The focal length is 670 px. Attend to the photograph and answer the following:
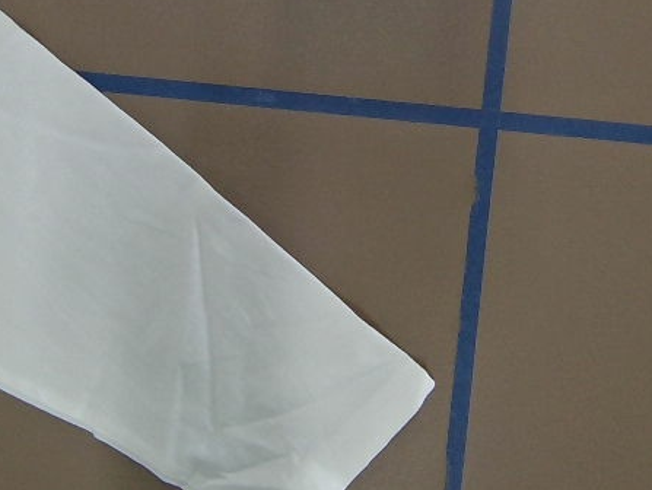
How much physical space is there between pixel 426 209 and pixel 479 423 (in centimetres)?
11.7

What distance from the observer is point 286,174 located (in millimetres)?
362

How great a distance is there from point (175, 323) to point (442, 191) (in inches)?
6.27

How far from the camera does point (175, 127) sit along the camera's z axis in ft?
1.187

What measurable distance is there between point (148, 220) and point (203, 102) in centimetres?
7.1

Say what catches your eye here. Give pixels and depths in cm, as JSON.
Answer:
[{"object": "sleeve", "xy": [76, 271], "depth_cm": 36.2}]

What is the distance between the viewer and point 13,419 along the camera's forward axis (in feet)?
1.192

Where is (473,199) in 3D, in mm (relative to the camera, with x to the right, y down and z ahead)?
(78, -25, 363)

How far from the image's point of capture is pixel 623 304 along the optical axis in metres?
0.365

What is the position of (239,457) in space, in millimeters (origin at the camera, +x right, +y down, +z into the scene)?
(-46, 112, 361)

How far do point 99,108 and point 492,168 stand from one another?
214mm

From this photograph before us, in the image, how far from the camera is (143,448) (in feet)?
1.186

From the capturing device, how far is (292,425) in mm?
361

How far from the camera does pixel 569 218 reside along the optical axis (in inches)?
14.31

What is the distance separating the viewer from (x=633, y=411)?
0.366m
